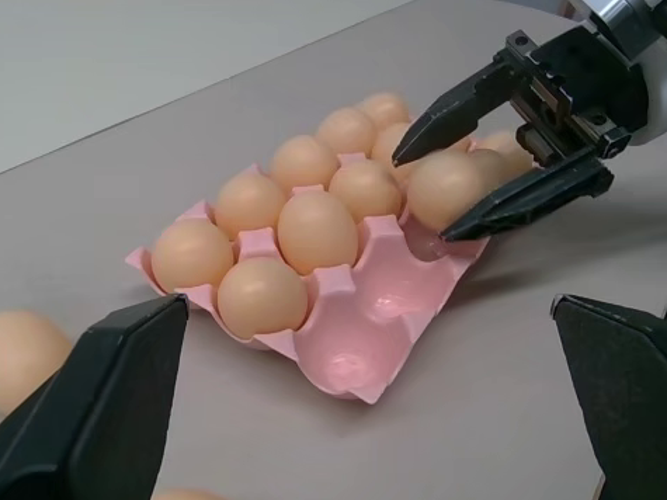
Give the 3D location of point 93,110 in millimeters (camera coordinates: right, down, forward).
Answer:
(-173, -101, 399)

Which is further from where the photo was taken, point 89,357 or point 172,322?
point 172,322

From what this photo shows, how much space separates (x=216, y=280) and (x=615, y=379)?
0.187 m

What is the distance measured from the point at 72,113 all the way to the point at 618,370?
402 mm

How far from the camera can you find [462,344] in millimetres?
259

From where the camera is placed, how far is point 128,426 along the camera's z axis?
2.78 inches

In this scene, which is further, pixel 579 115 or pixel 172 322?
pixel 579 115

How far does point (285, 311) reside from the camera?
0.231 metres

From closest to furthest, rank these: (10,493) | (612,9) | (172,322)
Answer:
(10,493) → (172,322) → (612,9)

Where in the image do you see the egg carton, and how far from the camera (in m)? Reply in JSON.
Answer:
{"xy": [360, 365], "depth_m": 0.228}

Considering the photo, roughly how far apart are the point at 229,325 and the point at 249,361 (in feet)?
0.086

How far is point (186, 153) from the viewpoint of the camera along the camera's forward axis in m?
0.365

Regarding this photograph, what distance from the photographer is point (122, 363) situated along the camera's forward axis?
0.230ft

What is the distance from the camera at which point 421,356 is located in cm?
25.3

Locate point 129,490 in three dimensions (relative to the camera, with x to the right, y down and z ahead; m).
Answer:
(-0.027, 0.032, 0.072)

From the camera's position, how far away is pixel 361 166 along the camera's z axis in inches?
11.48

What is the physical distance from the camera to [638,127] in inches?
10.57

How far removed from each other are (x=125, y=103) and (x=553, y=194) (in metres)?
0.310
